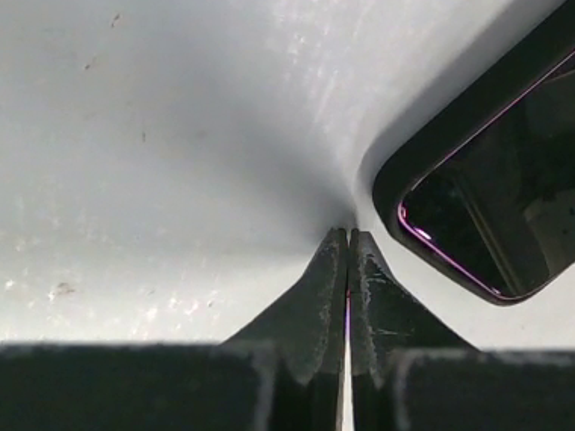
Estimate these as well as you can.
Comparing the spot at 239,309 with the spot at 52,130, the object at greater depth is the spot at 239,309.
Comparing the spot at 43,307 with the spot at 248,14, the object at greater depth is the spot at 43,307.
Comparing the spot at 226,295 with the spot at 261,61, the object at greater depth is the spot at 226,295.
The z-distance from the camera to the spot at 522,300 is 17.8 cm.
